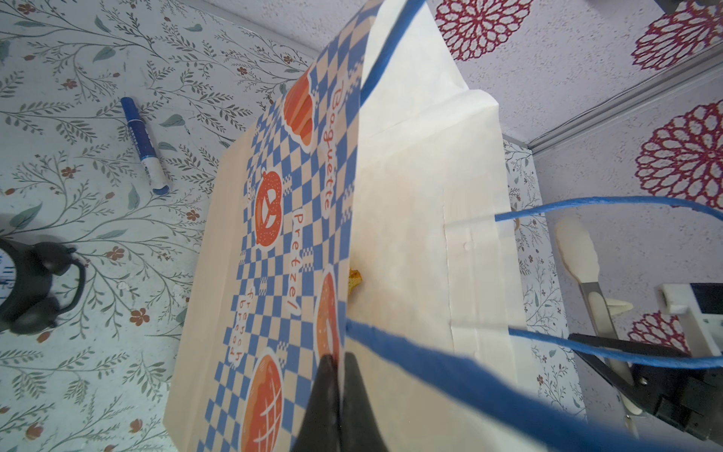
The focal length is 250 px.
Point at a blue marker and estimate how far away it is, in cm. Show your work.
Location: (147, 153)
Endpoints: (124, 97), (163, 195)
Apparent size = sqrt((163 - 124)**2 + (195 - 97)**2) = 105 px
True size ~ 13.5 cm
Depth = focal length * true size / apparent size = 250 * 13.5 / 105 = 32.1 cm
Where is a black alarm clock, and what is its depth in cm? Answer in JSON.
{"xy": [49, 261], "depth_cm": 26.4}
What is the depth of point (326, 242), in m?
0.10
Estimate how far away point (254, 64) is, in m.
0.44
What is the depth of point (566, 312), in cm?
63.9
